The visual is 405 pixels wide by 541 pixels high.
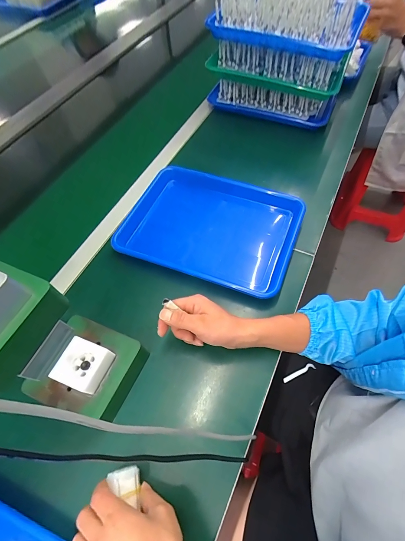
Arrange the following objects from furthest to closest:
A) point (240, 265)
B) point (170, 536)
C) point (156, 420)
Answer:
point (240, 265)
point (156, 420)
point (170, 536)

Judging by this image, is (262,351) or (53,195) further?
(53,195)

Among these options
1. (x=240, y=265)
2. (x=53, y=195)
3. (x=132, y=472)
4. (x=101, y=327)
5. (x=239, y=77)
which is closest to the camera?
(x=132, y=472)

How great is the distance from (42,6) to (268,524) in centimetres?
187.4

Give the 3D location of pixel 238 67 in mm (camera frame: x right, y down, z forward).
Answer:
(97, -512, 733)

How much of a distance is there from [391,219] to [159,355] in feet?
4.544

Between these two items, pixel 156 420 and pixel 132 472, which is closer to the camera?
pixel 132 472

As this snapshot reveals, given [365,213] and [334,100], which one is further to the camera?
[365,213]

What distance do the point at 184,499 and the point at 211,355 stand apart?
0.192 meters

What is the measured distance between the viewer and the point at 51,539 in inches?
11.83

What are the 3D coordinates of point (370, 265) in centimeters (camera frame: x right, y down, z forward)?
(89.9, -2.0, 135.3)

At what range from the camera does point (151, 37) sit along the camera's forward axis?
6.722 ft

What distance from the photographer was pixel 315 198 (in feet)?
3.200

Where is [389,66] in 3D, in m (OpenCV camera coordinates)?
(0.819, -0.878, 1.182)

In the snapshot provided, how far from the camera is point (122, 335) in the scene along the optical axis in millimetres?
411

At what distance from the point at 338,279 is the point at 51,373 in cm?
136.6

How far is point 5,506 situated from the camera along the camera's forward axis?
32.4 cm

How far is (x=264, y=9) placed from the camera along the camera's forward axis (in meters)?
0.633

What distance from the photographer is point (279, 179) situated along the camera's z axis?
3.143 ft

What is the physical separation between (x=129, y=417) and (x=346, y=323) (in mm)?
348

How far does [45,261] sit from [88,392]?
1.680 metres

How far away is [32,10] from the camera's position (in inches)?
49.52

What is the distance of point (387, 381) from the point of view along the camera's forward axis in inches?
11.07
